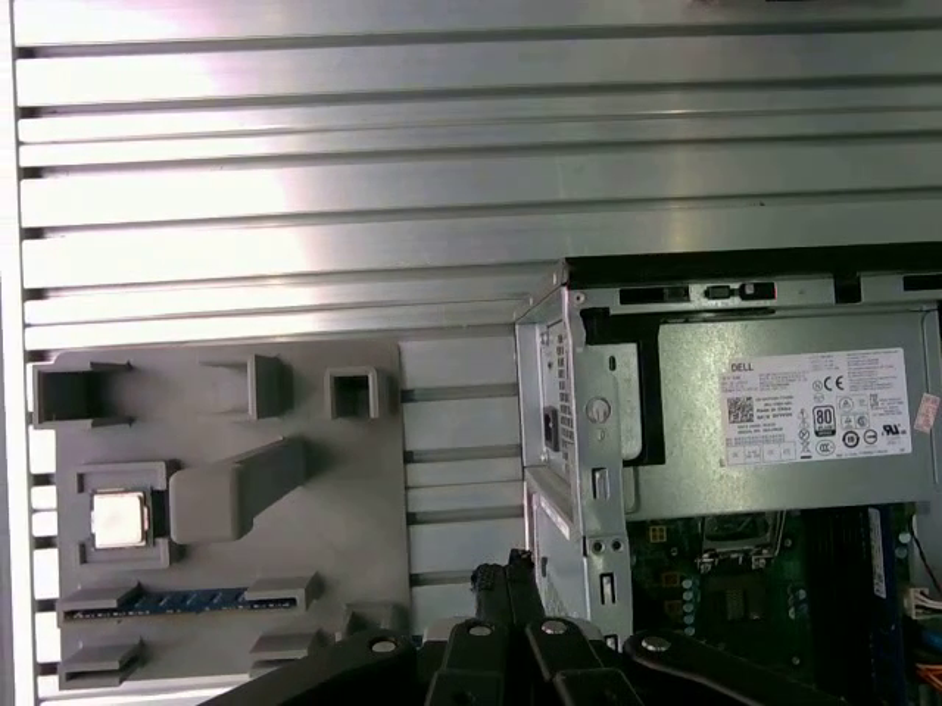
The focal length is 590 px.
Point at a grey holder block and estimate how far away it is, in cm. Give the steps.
Position in the image: (217, 499)
Opposite edges: (228, 459), (249, 529)
Apparent span = √((249 - 228)² + (529 - 459)²) = 73 px
Actual span ≈ 3.1 cm
Distance = focal length · actual span / apparent span = 590 · 3.1 / 73 = 25.1 cm
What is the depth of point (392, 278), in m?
0.385
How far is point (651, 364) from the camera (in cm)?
21.6
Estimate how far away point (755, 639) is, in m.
0.367
